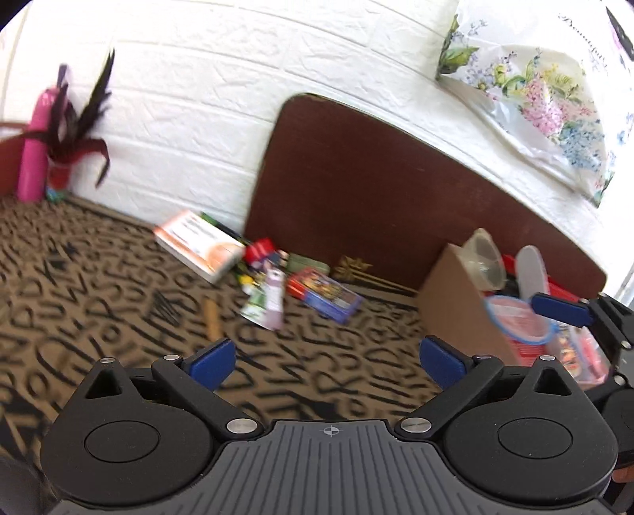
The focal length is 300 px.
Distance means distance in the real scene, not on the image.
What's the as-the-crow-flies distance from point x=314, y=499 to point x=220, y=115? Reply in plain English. The distance separating point x=314, y=499 and point x=220, y=115 is roughly 43.5 cm.
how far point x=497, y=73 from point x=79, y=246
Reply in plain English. The 3D distance between point x=497, y=73 and point x=79, y=246 comes to 60.8 cm.
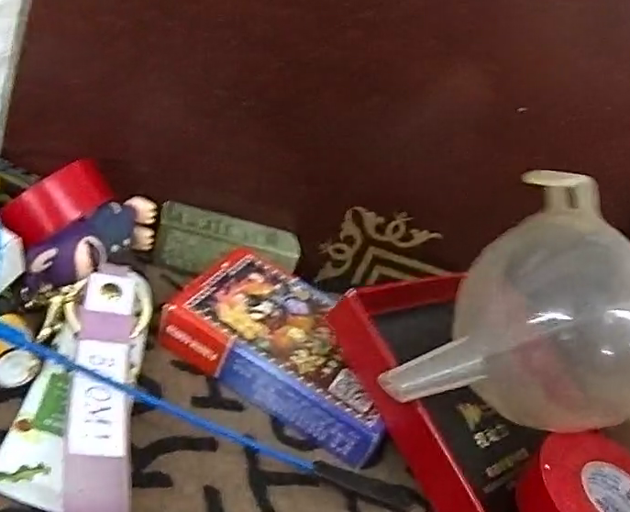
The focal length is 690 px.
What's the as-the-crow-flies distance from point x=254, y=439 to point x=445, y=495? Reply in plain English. The distance separating point x=254, y=439 and point x=445, y=495 is roughly 7.0 cm.
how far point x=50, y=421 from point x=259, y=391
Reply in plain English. The 3D distance between point x=50, y=421 and point x=259, y=391 comes to 7.9 cm.
